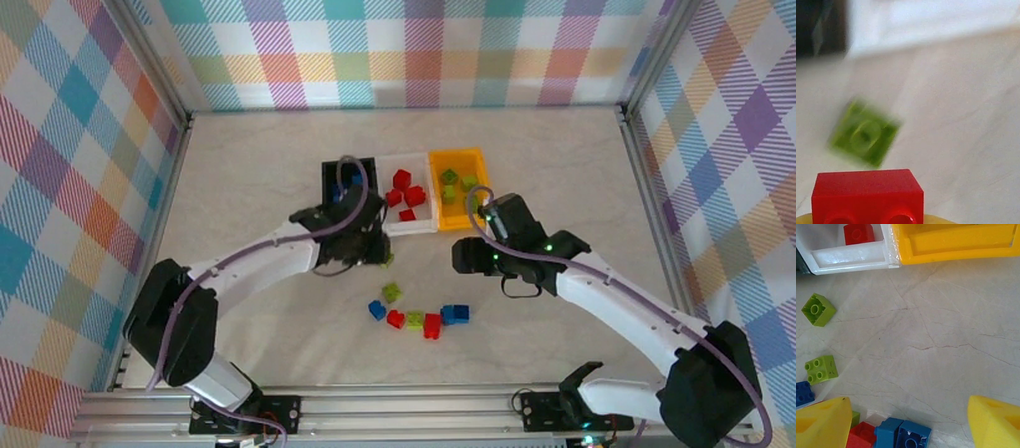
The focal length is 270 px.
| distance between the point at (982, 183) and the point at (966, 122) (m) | 0.047 |
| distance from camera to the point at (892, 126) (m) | 0.157 |
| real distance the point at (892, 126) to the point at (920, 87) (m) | 0.043 |
